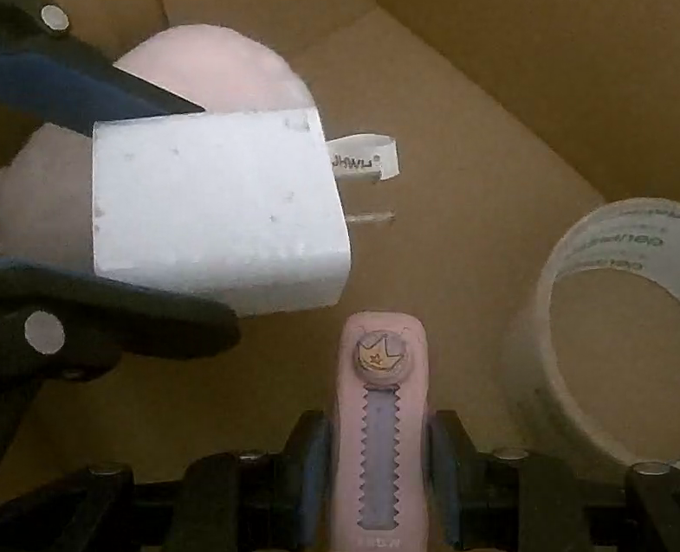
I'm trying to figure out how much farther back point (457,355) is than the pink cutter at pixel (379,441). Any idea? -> 3 inches.
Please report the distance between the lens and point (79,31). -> 7 inches.
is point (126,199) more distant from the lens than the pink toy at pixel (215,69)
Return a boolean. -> False
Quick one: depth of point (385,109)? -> 10 inches.
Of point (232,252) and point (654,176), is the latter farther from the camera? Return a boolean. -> True
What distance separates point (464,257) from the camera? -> 9 inches.
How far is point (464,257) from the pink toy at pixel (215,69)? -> 4 inches.
